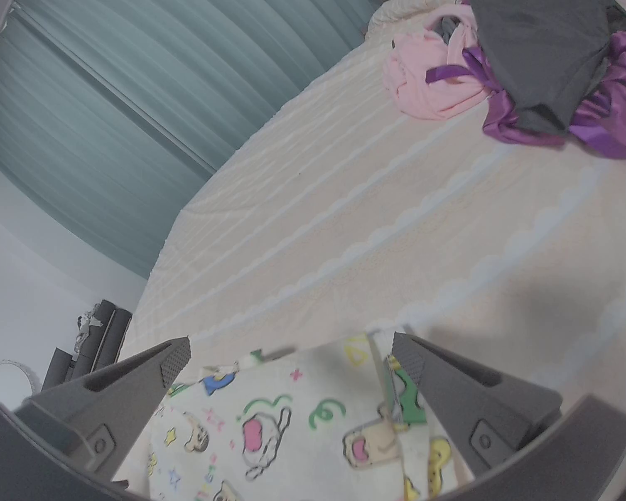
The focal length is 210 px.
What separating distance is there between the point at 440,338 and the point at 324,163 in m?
0.30

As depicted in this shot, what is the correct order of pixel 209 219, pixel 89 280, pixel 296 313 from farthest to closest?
pixel 89 280 → pixel 209 219 → pixel 296 313

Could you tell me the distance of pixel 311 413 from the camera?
0.11 m

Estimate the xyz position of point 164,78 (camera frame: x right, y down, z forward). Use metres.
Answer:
(-0.870, -1.031, 0.861)

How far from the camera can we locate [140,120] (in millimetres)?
979

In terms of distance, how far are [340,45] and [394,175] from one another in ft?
4.44

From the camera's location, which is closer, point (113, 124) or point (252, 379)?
point (252, 379)

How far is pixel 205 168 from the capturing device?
132.6cm

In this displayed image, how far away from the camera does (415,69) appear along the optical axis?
217mm

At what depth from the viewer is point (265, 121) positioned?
1.20 metres

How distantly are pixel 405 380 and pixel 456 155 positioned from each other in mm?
201

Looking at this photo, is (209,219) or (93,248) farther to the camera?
(93,248)

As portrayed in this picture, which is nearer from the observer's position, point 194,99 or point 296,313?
point 296,313

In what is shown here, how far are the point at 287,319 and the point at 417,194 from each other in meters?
0.17

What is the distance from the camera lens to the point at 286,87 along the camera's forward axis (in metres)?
1.09

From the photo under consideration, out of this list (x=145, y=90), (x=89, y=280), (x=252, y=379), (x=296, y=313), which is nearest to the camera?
(x=252, y=379)

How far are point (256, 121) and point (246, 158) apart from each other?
0.66 meters

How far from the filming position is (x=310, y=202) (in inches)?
11.87

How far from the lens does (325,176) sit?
31.3 cm

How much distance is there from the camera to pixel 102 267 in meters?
1.58

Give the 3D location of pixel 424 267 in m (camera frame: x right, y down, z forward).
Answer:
(0.085, 0.014, 0.157)

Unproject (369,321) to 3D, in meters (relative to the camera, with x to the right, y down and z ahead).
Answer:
(0.044, 0.054, 0.162)

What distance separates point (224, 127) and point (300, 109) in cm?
79.6
